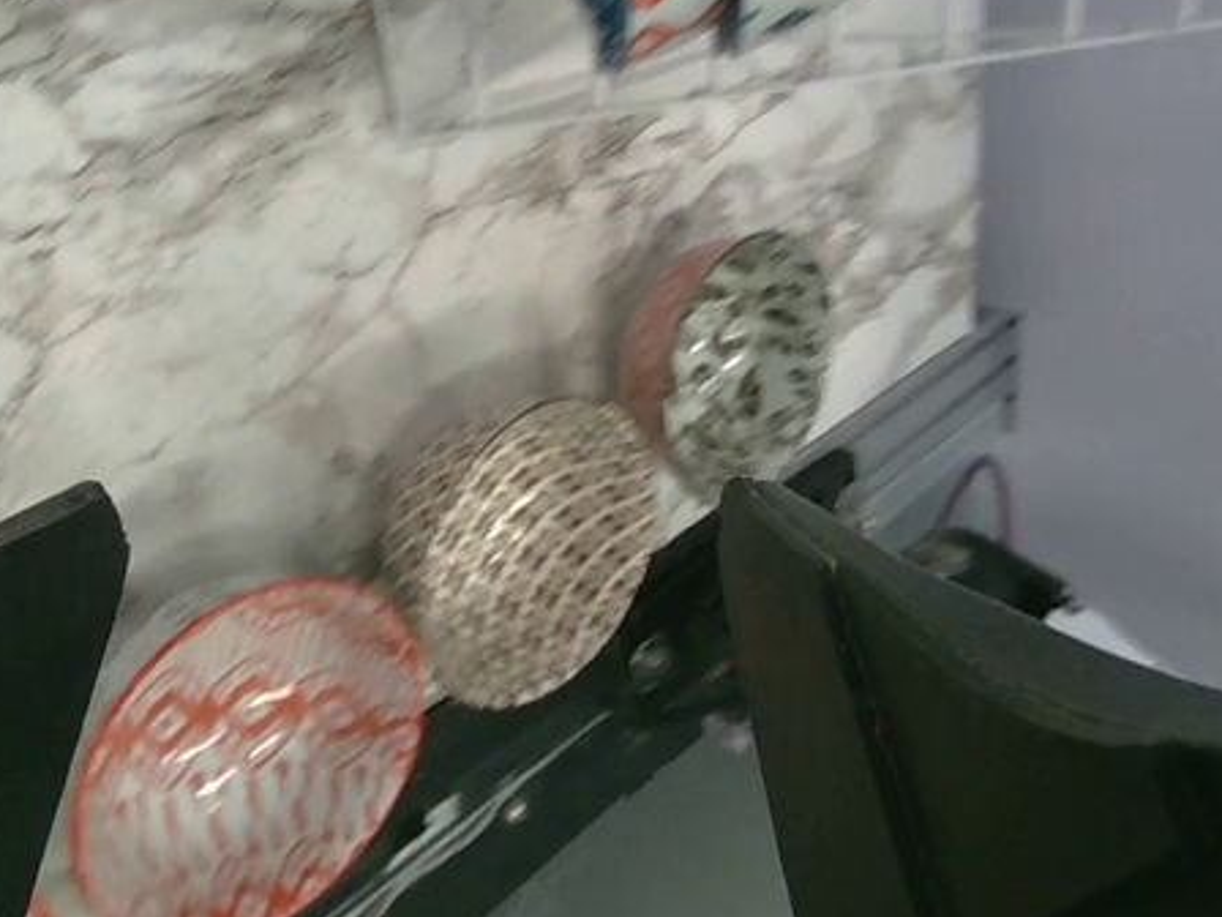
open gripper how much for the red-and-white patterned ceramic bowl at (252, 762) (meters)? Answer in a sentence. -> Measured across, the red-and-white patterned ceramic bowl at (252, 762) comes to 0.118 m.
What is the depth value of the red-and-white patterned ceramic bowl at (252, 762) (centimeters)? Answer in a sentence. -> The red-and-white patterned ceramic bowl at (252, 762) sits 34.6 cm from the camera.
